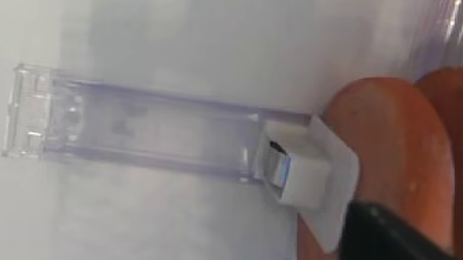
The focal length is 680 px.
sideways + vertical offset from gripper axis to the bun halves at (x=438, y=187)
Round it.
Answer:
Right: 9 centimeters, down: 4 centimeters.
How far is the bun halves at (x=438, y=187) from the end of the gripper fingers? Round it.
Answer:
About 12 centimeters.
